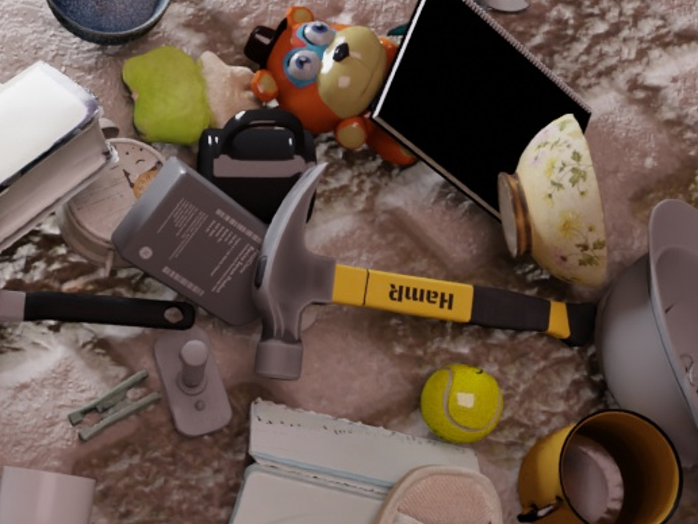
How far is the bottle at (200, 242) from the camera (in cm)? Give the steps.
Edge pixels: (119, 222), (259, 316)
Actual span: about 13.5 cm
Span in pixels = sqrt((259 - 119)^2 + (316 - 222)^2) = 169 px
Focal length: about 1240 px
Distance = focal length * actual span / span in pixels = 1240 * 13.5 / 169 = 99.1 cm
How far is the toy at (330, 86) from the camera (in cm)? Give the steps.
Edge pixels: (250, 83), (416, 161)
Actual span: about 15.7 cm
Span in pixels = sqrt((416 - 250)^2 + (161 - 83)^2) = 183 px
Distance = focal length * actual span / span in pixels = 1240 * 15.7 / 183 = 106.4 cm
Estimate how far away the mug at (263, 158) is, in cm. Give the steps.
Edge pixels: (203, 130), (287, 193)
Actual span: about 8.6 cm
Span in pixels = sqrt((287 - 203)^2 + (193 - 130)^2) = 105 px
Distance = focal length * actual span / span in pixels = 1240 * 8.6 / 105 = 101.6 cm
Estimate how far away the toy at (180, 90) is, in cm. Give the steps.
Edge pixels: (122, 74), (254, 74)
Actual span: about 11.3 cm
Span in pixels = 254 - 122 = 132 px
Distance = focal length * actual span / span in pixels = 1240 * 11.3 / 132 = 106.2 cm
